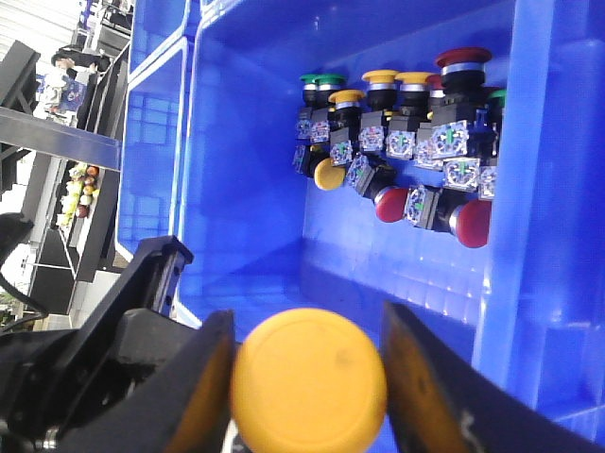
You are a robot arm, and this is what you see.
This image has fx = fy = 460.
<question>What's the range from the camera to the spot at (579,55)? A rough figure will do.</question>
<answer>17 cm</answer>
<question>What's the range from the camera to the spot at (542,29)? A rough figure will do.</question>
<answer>17 cm</answer>
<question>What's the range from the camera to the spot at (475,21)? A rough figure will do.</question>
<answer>38 cm</answer>
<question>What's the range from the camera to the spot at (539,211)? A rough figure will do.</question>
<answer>18 cm</answer>
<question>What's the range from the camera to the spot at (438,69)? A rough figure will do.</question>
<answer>41 cm</answer>
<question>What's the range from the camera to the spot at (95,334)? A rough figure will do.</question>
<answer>18 cm</answer>
